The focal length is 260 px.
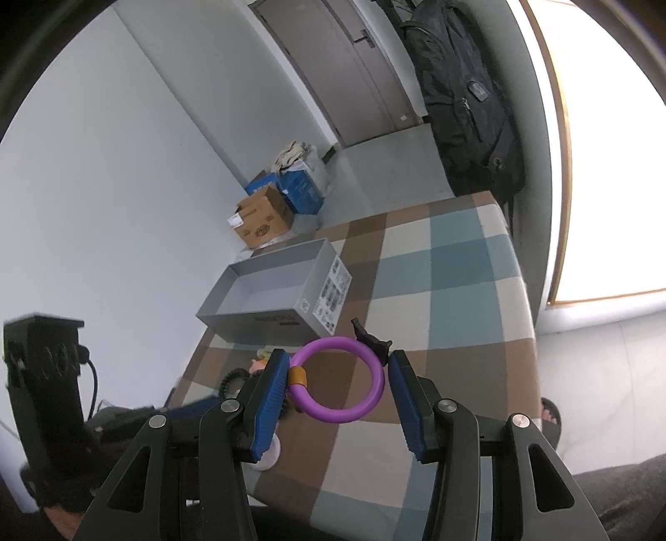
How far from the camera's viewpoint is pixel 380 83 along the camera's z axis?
5.784 ft

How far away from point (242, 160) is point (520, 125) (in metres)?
1.538

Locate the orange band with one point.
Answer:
(298, 377)

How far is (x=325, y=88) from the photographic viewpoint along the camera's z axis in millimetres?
1924

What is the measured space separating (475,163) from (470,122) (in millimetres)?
78

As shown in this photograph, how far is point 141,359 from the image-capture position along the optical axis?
2.639ft

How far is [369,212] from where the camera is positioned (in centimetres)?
125.9

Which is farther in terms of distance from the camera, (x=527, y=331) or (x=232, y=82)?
(x=232, y=82)

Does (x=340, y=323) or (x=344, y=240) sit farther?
(x=344, y=240)

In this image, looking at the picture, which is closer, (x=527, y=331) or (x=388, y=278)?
(x=527, y=331)

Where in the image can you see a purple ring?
(339, 381)

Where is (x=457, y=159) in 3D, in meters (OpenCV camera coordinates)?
(0.224, -0.248, 0.408)

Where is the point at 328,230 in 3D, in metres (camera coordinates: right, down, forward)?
(-0.019, -0.099, 0.421)

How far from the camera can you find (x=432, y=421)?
69 mm

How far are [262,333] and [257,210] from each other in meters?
1.038

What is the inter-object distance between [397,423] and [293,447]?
0.093m

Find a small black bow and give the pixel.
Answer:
[371, 339]

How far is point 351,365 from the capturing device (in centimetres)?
22.3

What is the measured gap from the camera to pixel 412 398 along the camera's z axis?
0.080 meters

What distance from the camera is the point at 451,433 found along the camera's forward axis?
61mm
